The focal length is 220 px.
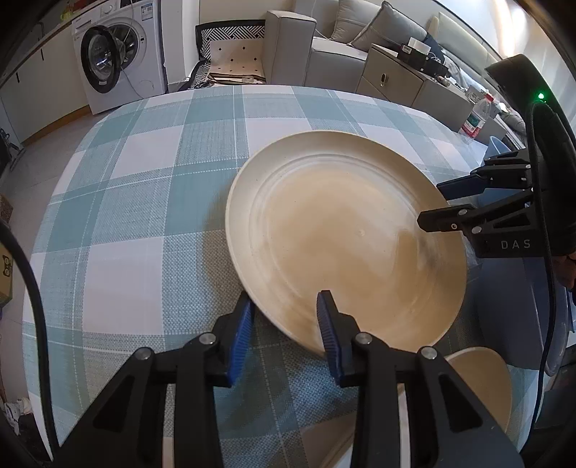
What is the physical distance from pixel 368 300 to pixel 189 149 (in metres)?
0.210

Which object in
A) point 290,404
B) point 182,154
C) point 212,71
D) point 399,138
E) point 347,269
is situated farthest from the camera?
point 212,71

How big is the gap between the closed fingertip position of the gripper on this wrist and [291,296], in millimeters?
5

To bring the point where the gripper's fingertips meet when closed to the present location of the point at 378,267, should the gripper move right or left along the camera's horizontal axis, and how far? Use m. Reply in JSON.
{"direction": "right", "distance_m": 0.069}

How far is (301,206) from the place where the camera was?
16.9 centimetres

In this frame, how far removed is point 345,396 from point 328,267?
90 mm

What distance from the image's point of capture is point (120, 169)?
17.3 cm

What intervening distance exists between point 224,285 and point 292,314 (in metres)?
0.048

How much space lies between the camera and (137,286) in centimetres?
12.6

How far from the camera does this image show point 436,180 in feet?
0.758

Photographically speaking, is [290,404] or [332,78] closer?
[290,404]

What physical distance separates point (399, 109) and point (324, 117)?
195 mm

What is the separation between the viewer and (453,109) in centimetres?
53.7

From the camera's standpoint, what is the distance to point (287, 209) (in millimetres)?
166

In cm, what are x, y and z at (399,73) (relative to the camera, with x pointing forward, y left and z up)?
(56.6, -41.9, 61.7)

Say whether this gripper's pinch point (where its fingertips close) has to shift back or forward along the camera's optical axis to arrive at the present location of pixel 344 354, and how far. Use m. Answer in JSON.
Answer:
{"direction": "back", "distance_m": 0.060}

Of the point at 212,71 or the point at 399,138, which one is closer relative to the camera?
the point at 399,138

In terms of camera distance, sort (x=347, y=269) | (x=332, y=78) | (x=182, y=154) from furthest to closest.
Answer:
(x=332, y=78), (x=182, y=154), (x=347, y=269)

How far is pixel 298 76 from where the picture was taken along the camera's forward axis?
3.151 ft

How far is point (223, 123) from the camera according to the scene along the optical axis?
0.221m

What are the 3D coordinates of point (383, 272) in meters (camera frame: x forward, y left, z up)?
(0.154, -0.073, -0.025)

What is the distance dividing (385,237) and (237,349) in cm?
14.3

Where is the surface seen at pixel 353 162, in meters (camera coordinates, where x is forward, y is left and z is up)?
(0.197, -0.065, 0.074)

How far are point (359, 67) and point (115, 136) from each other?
4.049 ft

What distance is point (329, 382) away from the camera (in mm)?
116

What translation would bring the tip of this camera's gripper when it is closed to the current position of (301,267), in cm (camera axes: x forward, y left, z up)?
(1.7, -1.0, 1.6)

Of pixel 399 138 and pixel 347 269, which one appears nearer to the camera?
pixel 347 269
